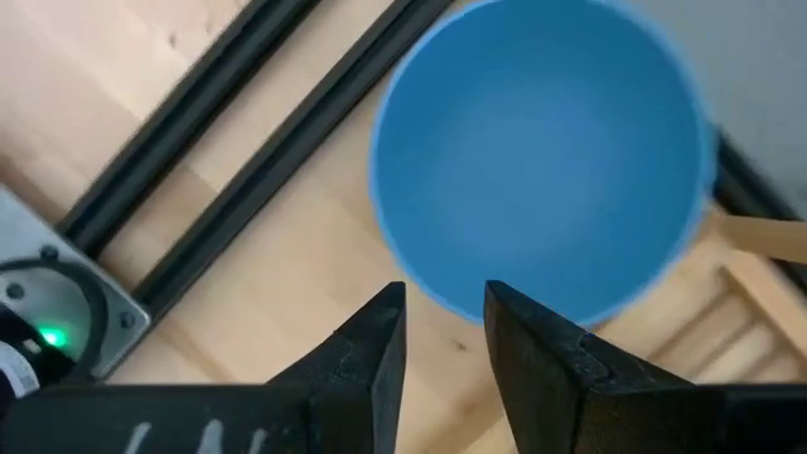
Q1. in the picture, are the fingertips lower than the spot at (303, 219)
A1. yes

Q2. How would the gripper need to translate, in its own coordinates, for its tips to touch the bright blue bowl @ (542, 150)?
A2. right: 65 millimetres / up: 20 millimetres / forward: 132 millimetres

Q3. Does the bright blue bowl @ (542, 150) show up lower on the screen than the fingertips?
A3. no

